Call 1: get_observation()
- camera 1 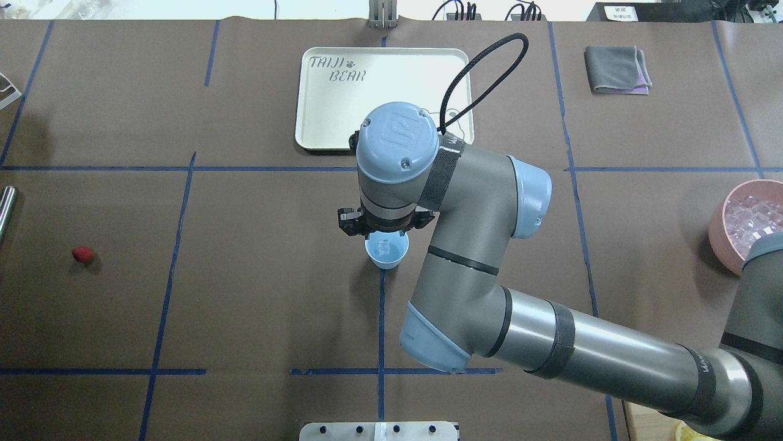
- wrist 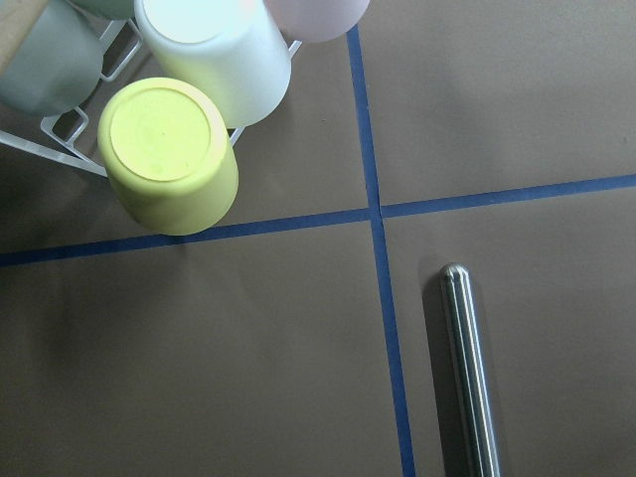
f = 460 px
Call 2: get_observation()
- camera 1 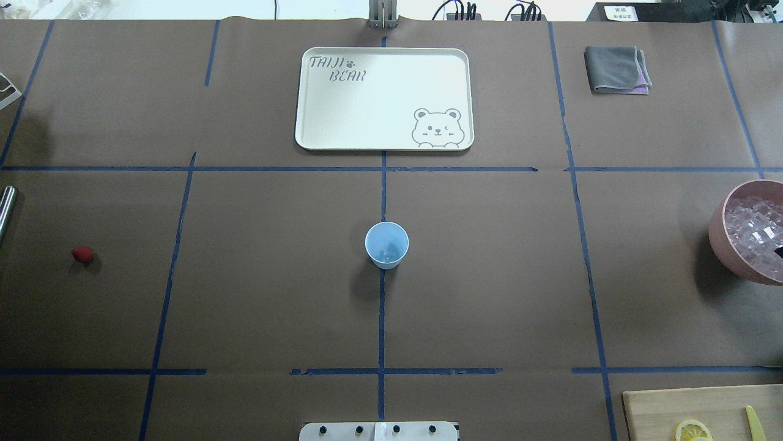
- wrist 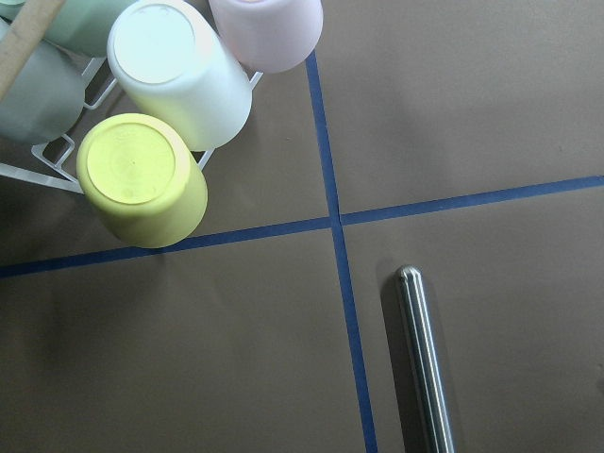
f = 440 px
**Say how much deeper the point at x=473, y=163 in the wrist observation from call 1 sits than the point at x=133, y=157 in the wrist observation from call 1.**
160 mm

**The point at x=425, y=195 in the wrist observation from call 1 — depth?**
365 mm

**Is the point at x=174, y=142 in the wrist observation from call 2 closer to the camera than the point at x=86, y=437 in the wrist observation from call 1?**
yep

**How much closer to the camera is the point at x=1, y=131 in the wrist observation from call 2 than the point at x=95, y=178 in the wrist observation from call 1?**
73 mm

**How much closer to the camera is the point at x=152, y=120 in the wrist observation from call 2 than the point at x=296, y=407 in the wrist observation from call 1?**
128 mm

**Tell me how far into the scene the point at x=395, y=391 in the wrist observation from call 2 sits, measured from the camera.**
375 mm

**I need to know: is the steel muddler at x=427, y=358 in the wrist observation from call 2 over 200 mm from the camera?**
yep

